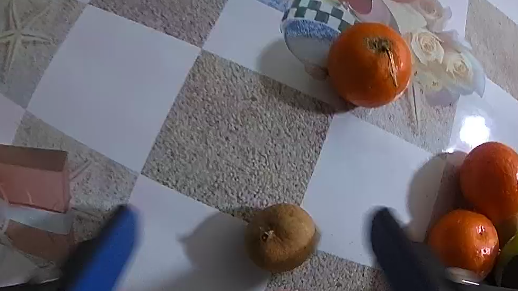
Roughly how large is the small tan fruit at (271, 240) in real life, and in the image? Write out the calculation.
Real span ≈ 2.6 cm
Edge pixels: (247, 251), (314, 224)
Span in the image = √((314 - 247)² + (251 - 224)²) = 72 px
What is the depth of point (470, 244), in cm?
10.6
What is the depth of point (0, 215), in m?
0.115
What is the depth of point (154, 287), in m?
0.117
